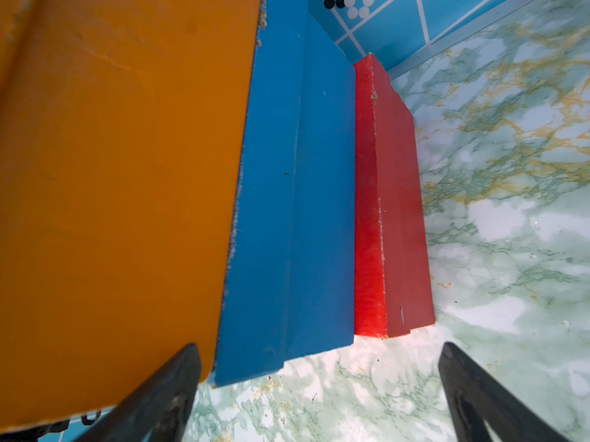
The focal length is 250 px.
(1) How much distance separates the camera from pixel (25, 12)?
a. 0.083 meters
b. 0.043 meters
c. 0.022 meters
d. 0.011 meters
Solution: a
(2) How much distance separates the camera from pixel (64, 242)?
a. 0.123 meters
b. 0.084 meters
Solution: b
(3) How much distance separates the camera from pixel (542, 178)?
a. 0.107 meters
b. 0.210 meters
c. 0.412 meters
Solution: b
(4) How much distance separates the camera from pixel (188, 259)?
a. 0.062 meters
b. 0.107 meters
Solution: b
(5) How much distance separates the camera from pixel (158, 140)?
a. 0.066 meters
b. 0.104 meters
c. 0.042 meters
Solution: b
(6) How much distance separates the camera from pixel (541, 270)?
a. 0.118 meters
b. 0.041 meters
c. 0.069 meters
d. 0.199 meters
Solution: d
